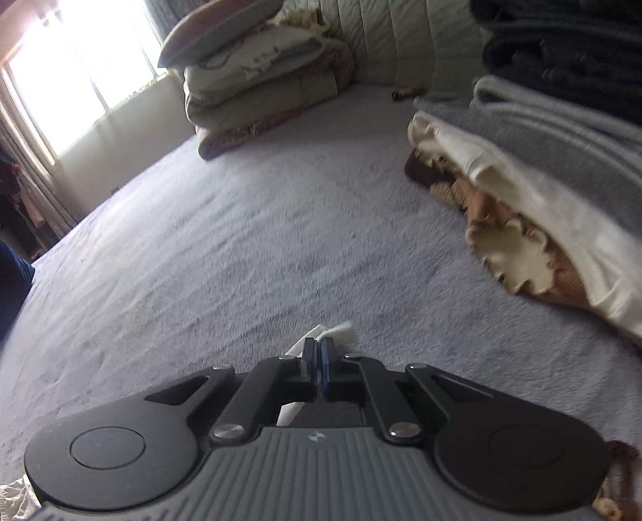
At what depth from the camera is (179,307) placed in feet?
1.168

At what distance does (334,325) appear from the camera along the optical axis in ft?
0.824

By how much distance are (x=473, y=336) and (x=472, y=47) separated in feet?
1.845

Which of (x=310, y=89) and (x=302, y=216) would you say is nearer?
(x=302, y=216)

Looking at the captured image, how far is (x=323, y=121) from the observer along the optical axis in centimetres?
65.5

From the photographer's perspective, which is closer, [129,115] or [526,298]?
[526,298]

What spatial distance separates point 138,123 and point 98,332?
229.7cm

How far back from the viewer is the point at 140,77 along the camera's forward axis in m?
1.799

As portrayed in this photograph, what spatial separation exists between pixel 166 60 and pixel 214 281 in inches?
25.15

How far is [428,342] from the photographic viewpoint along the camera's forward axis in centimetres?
20.5

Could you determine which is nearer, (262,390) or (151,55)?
(262,390)

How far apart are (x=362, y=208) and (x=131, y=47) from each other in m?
2.734

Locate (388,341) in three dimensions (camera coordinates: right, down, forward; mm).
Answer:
(55, 53, 221)

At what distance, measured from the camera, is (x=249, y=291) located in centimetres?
32.4

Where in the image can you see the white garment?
[339, 331]

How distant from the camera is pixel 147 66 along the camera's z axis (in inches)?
69.87

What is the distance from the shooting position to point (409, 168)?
0.341 metres

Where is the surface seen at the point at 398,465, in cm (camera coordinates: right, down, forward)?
(1.6, 3.7, 4.7)
